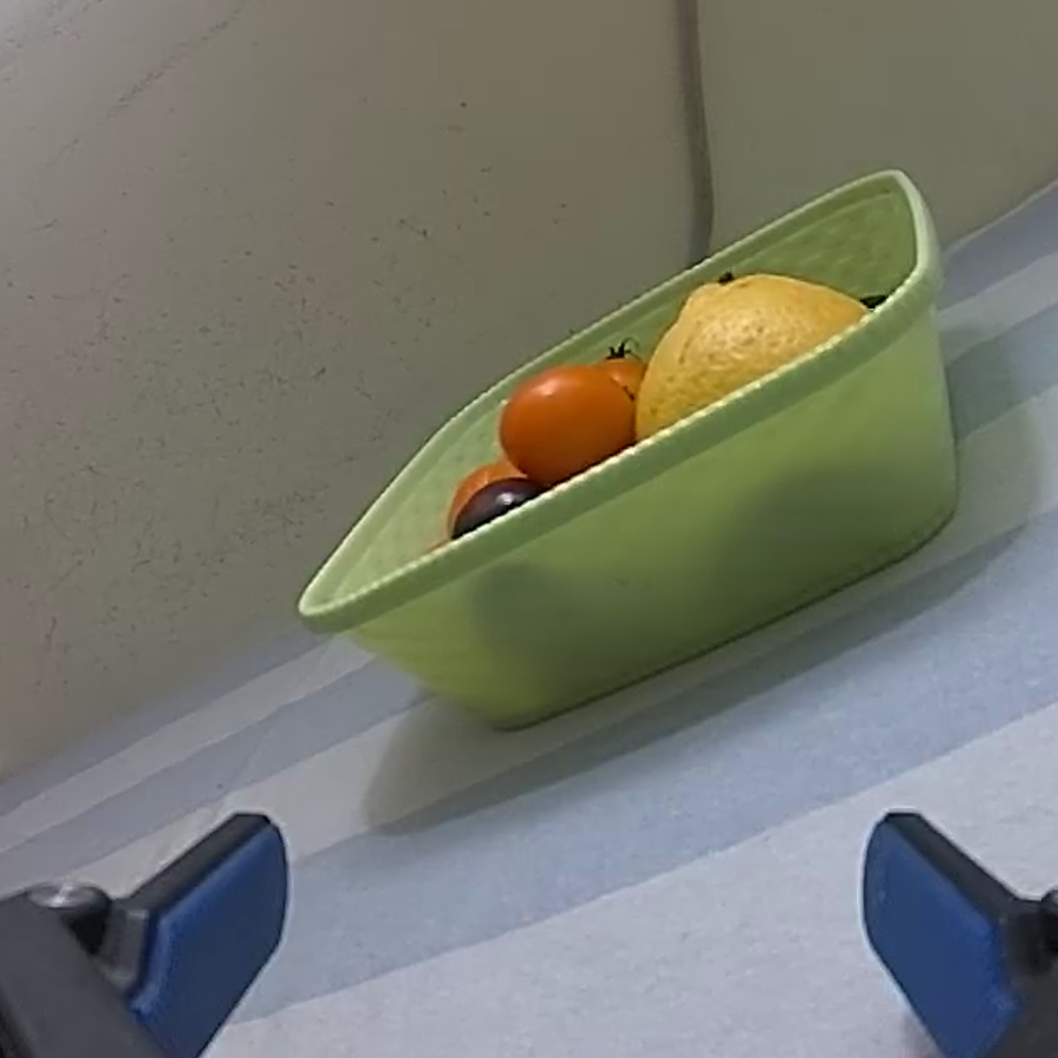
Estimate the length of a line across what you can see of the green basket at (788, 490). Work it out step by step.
True size ≈ 14.9 cm
Edges: (358, 643), (938, 336)
Size in pixels = sqrt((938 - 358)^2 + (643 - 336)^2) = 656 px
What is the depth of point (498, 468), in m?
0.365
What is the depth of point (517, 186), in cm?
49.8
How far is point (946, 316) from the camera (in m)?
0.400
